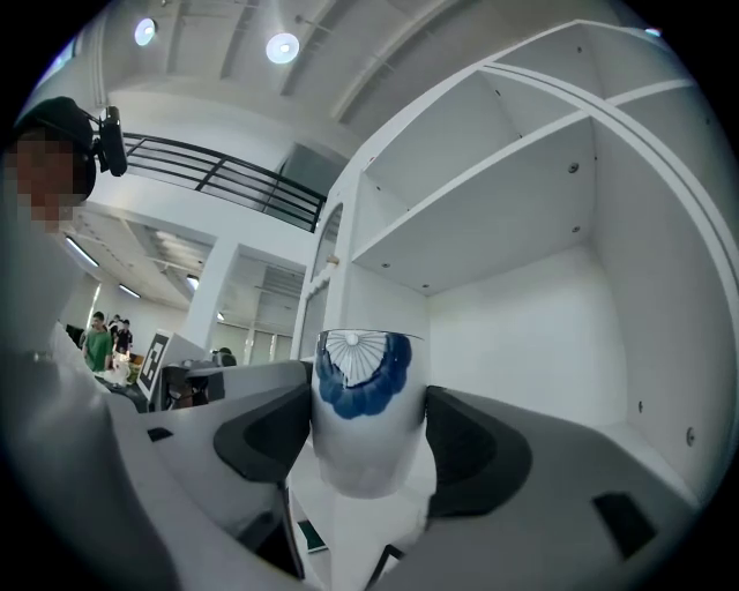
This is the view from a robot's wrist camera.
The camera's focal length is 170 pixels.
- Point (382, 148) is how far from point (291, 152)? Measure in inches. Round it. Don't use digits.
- one hundred thirty-seven inches
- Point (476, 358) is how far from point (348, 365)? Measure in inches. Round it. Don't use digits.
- thirteen inches
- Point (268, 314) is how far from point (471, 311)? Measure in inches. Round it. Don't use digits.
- one hundred eighty-four inches
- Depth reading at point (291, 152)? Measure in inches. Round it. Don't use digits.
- one hundred inches
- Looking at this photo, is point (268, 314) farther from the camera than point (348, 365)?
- yes
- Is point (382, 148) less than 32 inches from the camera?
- yes
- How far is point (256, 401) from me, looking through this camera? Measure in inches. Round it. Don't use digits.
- two inches
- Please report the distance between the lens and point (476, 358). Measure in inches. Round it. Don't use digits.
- twelve inches
